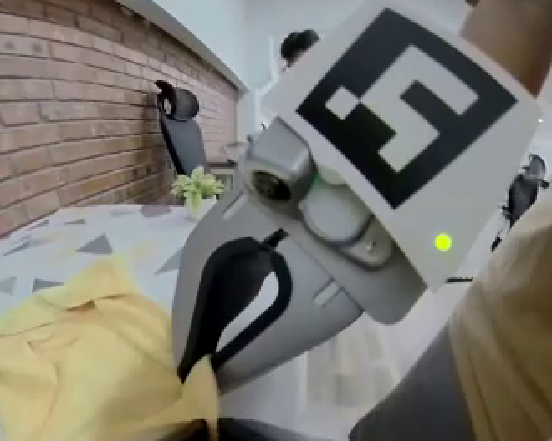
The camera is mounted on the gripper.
What's the distance from my viewpoint to pixel <230, 364>? Roughly is fine. 5 inches
Range to pixel <363, 301>? Roughly is fine. 5 inches
Of pixel <230, 253> and pixel <328, 116>, which sits deeper in the scene? Pixel <230, 253>
